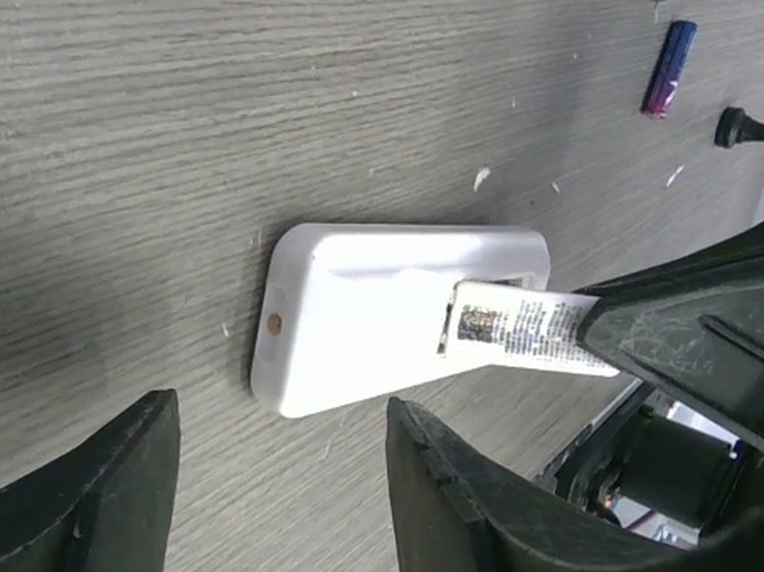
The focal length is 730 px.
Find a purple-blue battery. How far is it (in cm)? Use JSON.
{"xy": [662, 91], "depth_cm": 33.1}
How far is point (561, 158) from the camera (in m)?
0.29
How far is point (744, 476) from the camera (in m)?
0.44
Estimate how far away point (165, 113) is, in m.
0.14
